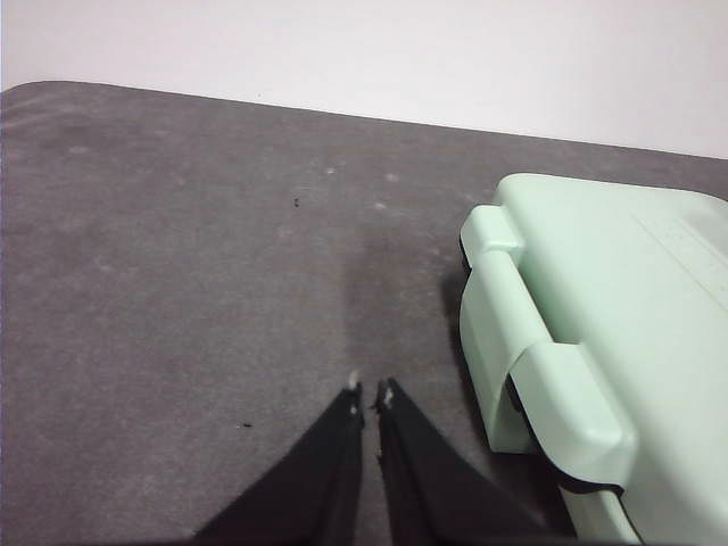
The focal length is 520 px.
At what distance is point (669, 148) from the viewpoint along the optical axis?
0.74m

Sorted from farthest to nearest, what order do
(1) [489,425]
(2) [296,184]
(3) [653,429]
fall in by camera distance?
(2) [296,184]
(1) [489,425]
(3) [653,429]

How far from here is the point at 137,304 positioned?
313mm

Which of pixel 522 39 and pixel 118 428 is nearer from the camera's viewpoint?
pixel 118 428

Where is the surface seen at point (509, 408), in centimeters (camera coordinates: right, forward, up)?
(6.1, 23.3, -6.1)

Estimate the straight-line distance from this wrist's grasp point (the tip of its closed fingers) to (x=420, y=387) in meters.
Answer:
0.17

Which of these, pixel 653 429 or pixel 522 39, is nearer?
pixel 653 429

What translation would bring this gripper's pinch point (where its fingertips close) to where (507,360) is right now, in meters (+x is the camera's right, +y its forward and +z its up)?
(0.057, 0.100, -0.008)

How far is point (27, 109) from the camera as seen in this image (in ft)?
1.80

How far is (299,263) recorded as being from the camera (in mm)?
375

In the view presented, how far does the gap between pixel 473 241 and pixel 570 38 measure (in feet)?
1.60

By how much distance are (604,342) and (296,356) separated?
0.16 meters

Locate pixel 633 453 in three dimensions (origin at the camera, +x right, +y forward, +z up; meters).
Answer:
(0.087, 0.173, -0.060)

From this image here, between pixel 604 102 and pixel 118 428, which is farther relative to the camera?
pixel 604 102

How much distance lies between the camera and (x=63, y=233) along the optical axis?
1.197 ft

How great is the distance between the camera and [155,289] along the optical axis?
0.33 meters

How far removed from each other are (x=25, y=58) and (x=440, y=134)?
516 mm

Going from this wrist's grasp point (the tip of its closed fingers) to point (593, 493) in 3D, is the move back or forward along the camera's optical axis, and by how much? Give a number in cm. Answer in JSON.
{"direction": "forward", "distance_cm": 6.6}

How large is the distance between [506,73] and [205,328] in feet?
1.77

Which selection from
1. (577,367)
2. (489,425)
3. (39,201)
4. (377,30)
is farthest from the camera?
(377,30)

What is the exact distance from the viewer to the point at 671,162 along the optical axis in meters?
0.70

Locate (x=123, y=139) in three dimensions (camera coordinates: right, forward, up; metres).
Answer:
(-0.247, 0.516, 0.133)

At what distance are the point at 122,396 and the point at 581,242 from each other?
245mm

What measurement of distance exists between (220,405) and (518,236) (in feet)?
0.59

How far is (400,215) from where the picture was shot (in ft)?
1.51

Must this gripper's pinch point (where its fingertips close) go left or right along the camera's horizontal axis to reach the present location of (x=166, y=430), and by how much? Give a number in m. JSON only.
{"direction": "left", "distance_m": 0.097}

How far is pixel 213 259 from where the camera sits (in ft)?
1.19
